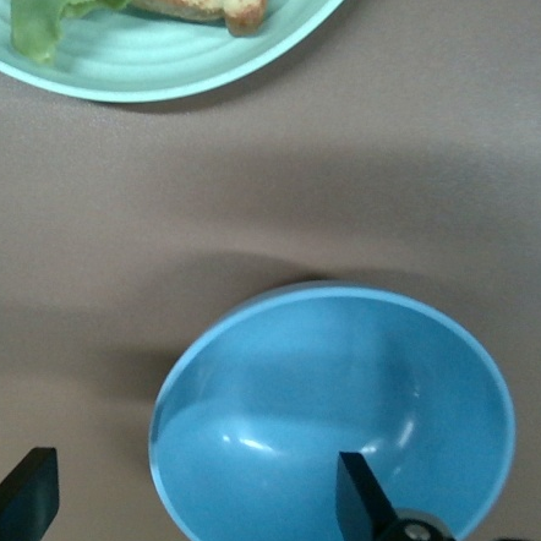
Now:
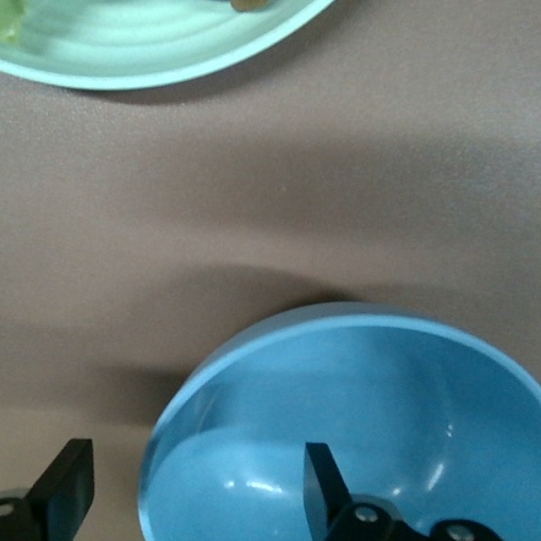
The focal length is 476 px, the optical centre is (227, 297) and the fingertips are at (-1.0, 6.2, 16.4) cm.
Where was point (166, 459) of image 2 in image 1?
[171, 422]
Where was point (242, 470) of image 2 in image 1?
[238, 433]
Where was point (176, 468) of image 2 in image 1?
[179, 427]
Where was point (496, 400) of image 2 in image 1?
[452, 364]
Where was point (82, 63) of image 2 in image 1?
[103, 79]
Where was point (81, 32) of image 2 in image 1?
[103, 53]
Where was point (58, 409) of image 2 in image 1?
[74, 381]
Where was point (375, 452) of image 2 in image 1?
[354, 416]
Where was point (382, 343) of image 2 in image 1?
[358, 318]
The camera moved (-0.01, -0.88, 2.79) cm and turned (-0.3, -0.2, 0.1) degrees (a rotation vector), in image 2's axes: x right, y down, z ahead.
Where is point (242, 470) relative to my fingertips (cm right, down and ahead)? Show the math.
Same point in image 1: (238, 433)
Lens distortion: small
With the camera's turn undone = (238, 433) rotated by (0.3, 0.2, -0.1) degrees = (240, 430)
Parallax in y = 430 - 470 = -40 px
Pixels from centre = 430 - 297 = 133 px
Depth = (focal length · move down - pixels from centre · move ahead) / parallax = (476 · (-0.88) - 133 · 2.79) / (-40) = (-418.88 - 371.07) / (-40) = -789.95 / (-40) = 19.7 cm
Right of the camera = (x - centre x) · depth / focal length = (242 - 227) · 19.7 / 476 = 0.6 cm
Down from the camera = (y - centre y) · depth / focal length = (470 - 297) · 19.7 / 476 = 7.2 cm
From the fingertips = (right, down, depth) - fingertips = (0.6, 7.2, 19.7) - (-1.0, 6.2, 16.4) = (1.6, 1.0, 3.3) cm
Between the fingers? no
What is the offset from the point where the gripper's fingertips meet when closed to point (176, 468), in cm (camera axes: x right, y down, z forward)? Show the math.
Same point in image 1: (179, 427)
Lens distortion: small
With the camera's turn undone = (179, 427) rotated by (0.3, 0.2, -0.1) degrees = (181, 424)
Parallax in y = 424 - 468 = -44 px
Pixels from centre = 424 - 297 = 127 px
Depth = (focal length · move down - pixels from centre · move ahead) / parallax = (476 · (-0.88) - 127 · 2.79) / (-44) = (-418.88 - 354.33) / (-44) = -773.21 / (-44) = 17.6 cm
Right of the camera = (x - centre x) · depth / focal length = (176 - 227) · 17.6 / 476 = -1.9 cm
Down from the camera = (y - centre y) · depth / focal length = (468 - 297) · 17.6 / 476 = 6.3 cm
From the fingertips = (right, down, depth) - fingertips = (-1.9, 6.3, 17.6) - (-1.0, 6.2, 16.4) = (-0.9, 0.1, 1.2) cm
Between the fingers? maybe
